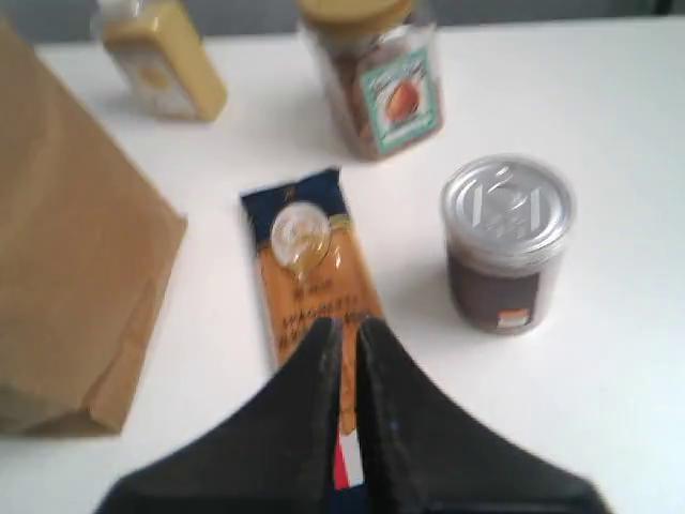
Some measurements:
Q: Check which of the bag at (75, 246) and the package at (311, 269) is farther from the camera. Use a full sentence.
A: As for the bag at (75, 246) and the package at (311, 269), the farther away is the package.
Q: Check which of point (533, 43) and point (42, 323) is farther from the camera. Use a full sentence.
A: As for point (533, 43) and point (42, 323), the farther away is point (533, 43).
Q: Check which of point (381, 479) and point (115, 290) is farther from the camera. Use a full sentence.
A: As for point (381, 479) and point (115, 290), the farther away is point (115, 290).
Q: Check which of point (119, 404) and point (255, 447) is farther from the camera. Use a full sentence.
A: As for point (119, 404) and point (255, 447), the farther away is point (119, 404).
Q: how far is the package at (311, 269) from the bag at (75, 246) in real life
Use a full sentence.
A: The real-world distance between the bag at (75, 246) and the package at (311, 269) is approximately 16.8 cm.
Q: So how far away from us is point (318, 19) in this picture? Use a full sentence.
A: The distance between the lens and point (318, 19) is 40.7 cm.
